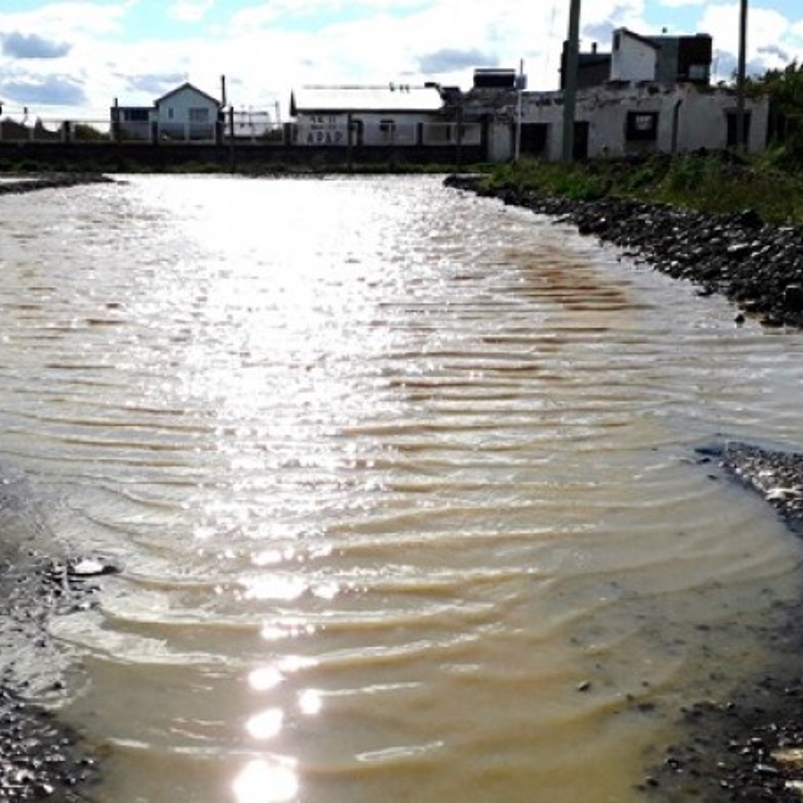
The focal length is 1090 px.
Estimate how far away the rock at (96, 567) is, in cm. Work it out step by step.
Endpoints: (68, 571), (118, 568)
Physical size ≈ 16.4 cm
Apparent size = sqrt((118 - 68)^2 + (571 - 568)^2) = 50 px
Depth = focal length * physical size / apparent size = 1090 * 16.4 / 50 = 357.5 cm
